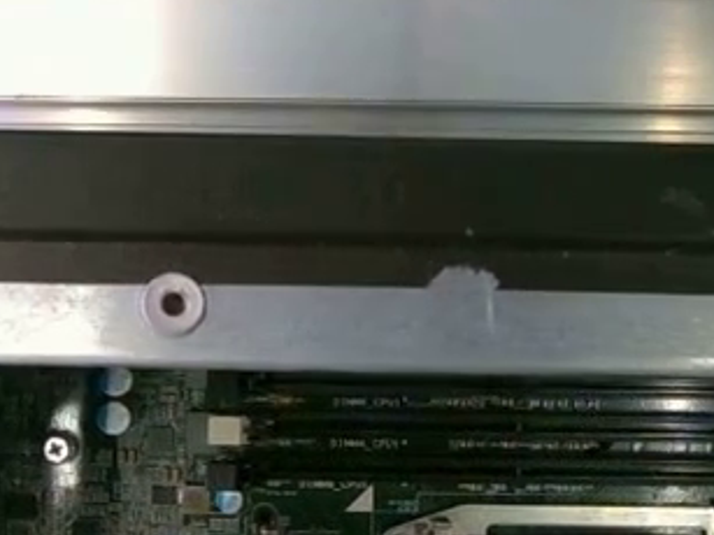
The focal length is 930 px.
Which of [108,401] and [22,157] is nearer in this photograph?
[22,157]

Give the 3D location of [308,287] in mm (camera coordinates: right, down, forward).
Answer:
(-4, 2, 73)

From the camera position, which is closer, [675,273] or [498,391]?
[675,273]

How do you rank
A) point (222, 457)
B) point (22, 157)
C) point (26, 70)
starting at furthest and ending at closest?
point (26, 70) → point (222, 457) → point (22, 157)

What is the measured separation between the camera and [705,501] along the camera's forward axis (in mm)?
225

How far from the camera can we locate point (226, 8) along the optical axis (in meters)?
0.25

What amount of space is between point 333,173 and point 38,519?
6.92 inches

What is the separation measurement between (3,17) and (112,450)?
122 millimetres

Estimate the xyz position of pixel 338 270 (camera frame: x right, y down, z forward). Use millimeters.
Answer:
(-2, 0, 73)

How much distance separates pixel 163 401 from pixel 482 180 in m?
0.16

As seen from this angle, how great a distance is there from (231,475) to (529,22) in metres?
0.15

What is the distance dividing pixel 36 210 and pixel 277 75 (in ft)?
0.61

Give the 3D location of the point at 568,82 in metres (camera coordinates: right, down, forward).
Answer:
(0.058, -0.051, 0.257)

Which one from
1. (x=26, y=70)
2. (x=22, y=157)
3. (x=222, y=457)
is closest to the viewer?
(x=22, y=157)

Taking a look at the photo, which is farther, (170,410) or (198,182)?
(170,410)

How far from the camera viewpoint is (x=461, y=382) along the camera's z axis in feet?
0.73

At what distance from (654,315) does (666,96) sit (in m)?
0.20

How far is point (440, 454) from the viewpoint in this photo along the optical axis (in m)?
0.22

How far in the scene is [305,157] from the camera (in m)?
0.07

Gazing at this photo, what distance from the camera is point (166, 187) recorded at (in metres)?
0.07

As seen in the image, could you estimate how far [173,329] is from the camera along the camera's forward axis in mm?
73

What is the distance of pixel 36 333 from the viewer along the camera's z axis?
72mm

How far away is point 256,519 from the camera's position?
0.722 feet
